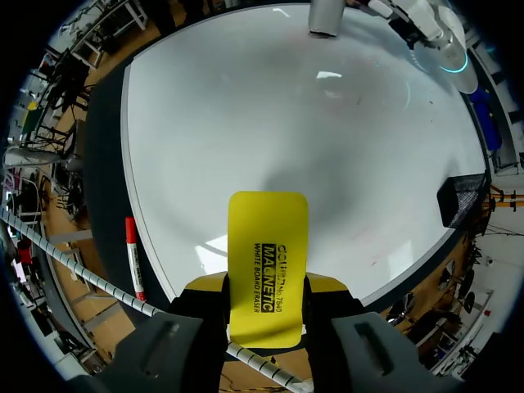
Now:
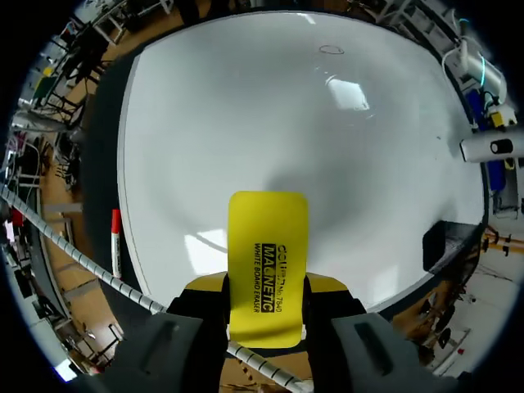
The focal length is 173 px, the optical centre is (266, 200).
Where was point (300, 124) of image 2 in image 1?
[299, 114]
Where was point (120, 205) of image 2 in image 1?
[134, 213]
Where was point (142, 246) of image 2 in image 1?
[159, 253]
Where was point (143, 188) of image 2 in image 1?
[155, 195]
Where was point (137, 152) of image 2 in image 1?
[144, 161]
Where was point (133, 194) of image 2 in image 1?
[144, 202]
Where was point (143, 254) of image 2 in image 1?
[162, 261]
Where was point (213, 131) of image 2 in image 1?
[218, 130]
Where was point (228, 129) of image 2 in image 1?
[232, 127]
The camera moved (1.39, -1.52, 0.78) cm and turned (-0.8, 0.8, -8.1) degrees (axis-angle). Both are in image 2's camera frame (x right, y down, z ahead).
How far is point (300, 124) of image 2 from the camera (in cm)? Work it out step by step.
Match in image 1: (299, 114)
Lens distortion: too large to triangulate
Depth by eye ≈ 18.9 cm
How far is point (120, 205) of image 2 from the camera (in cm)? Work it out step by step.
Match in image 1: (134, 213)
Lens distortion: too large to triangulate
Depth by eye ≈ 18.8 cm
